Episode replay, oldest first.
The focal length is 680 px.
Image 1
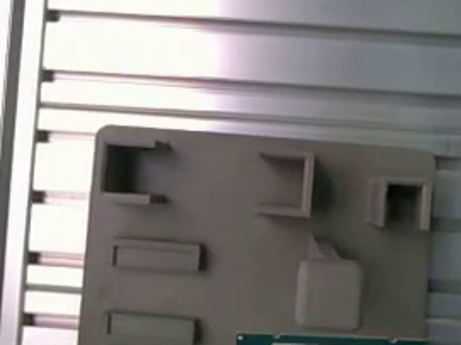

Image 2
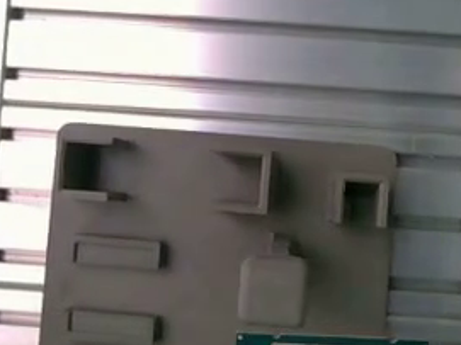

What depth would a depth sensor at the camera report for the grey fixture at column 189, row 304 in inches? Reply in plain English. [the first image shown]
Its depth is about 17.0 inches.
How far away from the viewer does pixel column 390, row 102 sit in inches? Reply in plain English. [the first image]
Pixel column 390, row 102 sits about 16.9 inches away.
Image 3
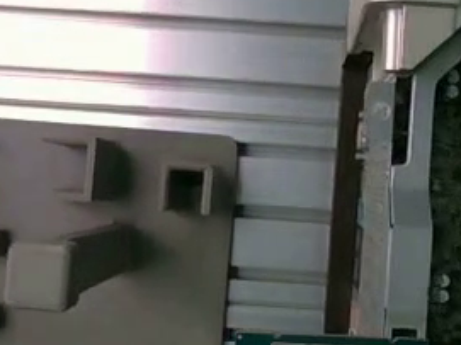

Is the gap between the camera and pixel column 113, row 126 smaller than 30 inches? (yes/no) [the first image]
Yes.
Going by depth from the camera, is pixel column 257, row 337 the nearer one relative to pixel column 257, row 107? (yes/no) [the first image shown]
Yes.
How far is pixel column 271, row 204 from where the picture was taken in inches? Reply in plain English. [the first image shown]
That's 16.9 inches.
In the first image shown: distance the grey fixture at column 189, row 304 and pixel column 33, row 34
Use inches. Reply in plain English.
My estimate is 8.0 inches.
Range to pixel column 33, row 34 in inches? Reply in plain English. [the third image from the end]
I'd estimate 17.8 inches.
